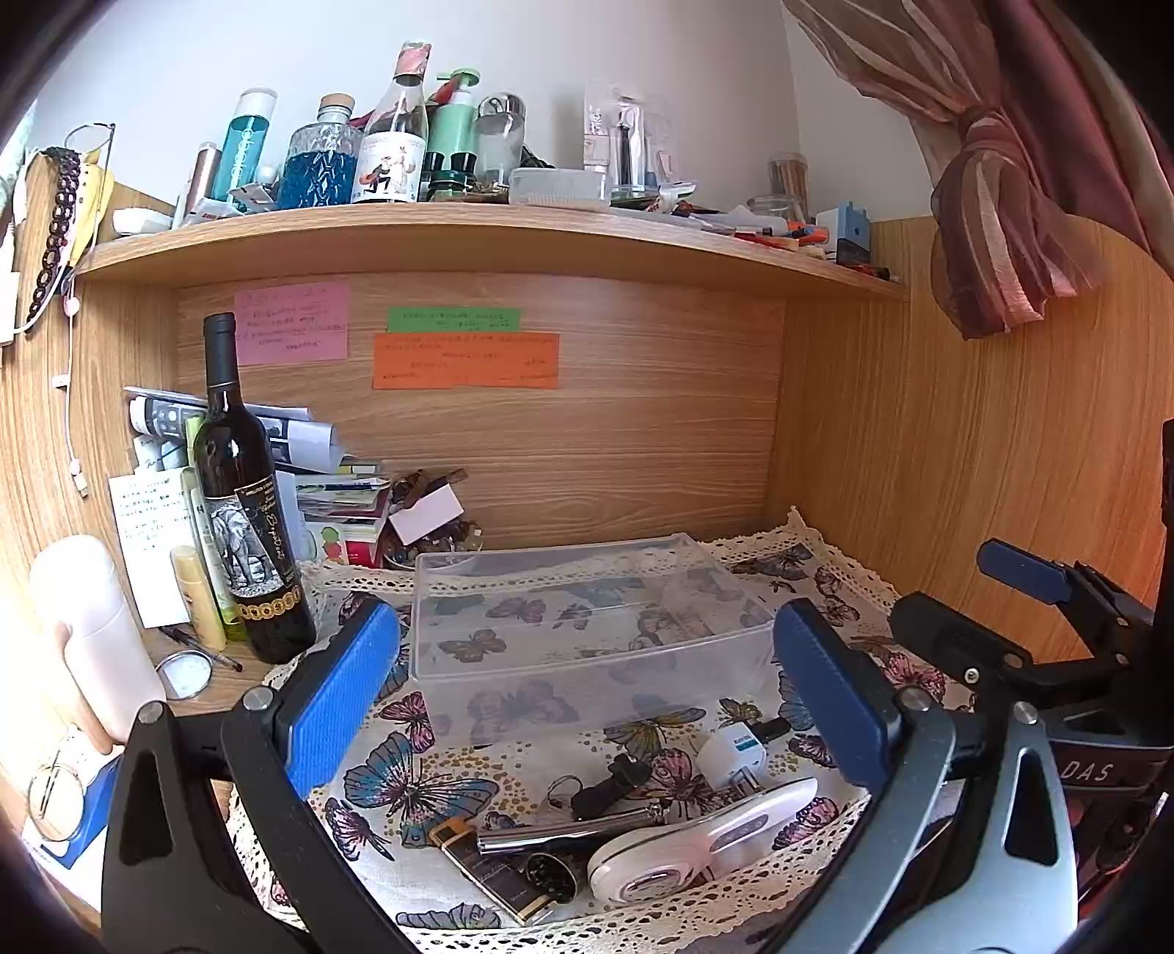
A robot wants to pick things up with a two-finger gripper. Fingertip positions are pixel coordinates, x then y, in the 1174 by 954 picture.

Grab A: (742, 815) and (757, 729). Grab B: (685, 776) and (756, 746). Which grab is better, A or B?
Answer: B

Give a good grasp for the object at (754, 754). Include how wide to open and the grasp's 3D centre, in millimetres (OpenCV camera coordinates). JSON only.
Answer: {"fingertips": [[679, 785], [780, 756]], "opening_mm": 75, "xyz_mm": [93, 190, 232]}

